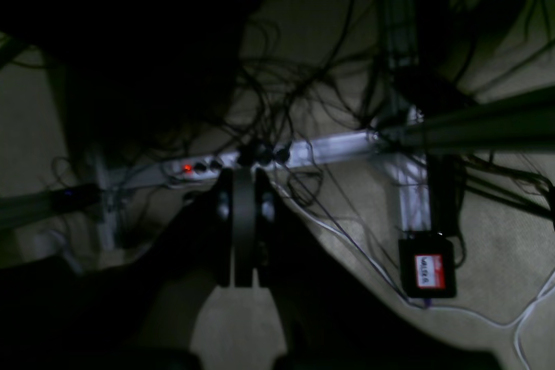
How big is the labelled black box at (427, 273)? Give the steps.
True span ≈ 13.8 cm
Edge pixels: (424, 235), (430, 297)
Span in pixels = √((430 - 424)² + (297 - 235)²) = 62 px
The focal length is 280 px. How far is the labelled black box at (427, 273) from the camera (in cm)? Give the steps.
Distance = focal length · true span / span in pixels = 280 · 13.8 / 62 = 62.3 cm
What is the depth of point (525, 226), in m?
0.648
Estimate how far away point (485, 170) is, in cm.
65.6
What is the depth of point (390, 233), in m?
0.692
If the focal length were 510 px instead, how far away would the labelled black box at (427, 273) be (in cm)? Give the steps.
Distance = focal length · true span / span in pixels = 510 · 13.8 / 62 = 113.5 cm
